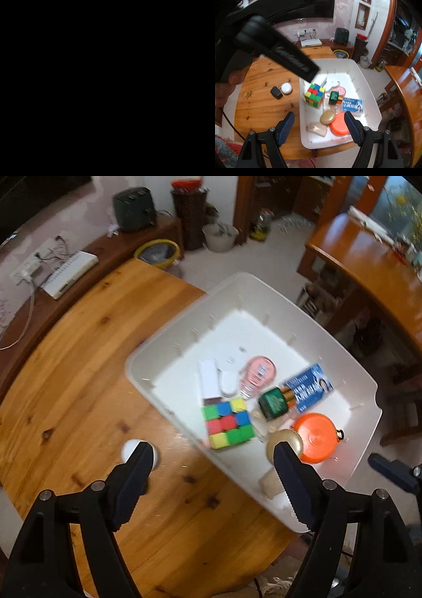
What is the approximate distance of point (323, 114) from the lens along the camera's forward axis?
9.95 inches

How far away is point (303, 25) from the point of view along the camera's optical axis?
99.3 centimetres

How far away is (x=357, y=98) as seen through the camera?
1.032ft

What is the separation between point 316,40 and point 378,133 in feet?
4.667

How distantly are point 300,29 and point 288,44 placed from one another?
1477 mm

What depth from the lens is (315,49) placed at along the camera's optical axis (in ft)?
1.725

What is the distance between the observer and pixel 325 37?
1.284 m

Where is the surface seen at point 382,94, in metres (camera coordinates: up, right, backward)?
(-0.046, 0.860, -0.842)

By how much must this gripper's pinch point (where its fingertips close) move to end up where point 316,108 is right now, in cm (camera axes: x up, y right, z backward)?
(-2.6, -1.3, -16.0)

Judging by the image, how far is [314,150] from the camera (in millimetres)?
209

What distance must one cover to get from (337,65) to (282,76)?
0.904ft

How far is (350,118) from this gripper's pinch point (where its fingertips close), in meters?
0.052

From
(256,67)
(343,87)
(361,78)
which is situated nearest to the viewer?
(361,78)

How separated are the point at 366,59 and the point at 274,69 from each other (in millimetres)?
1620

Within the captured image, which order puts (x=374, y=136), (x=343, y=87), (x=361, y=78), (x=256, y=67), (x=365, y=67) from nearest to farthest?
1. (x=374, y=136)
2. (x=361, y=78)
3. (x=343, y=87)
4. (x=256, y=67)
5. (x=365, y=67)

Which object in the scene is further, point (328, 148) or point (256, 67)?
point (256, 67)

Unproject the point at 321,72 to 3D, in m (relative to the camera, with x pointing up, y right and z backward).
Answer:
(0.088, 0.009, -0.377)

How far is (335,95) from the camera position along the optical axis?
0.244 m

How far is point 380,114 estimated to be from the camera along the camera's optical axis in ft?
0.619

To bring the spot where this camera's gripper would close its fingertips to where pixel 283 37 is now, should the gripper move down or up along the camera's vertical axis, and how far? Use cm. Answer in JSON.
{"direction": "up", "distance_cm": 7.3}

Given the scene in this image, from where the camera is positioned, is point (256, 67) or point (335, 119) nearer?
point (335, 119)

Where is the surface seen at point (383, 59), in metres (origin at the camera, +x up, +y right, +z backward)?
(0.696, 1.371, -1.222)

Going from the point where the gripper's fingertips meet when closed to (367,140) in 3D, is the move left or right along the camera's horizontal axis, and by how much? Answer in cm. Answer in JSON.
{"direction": "right", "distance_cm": 4.4}

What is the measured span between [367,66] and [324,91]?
1522 mm

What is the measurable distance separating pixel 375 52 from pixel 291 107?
1.675 metres

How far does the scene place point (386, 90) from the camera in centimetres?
111.7

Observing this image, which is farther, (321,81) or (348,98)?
(321,81)
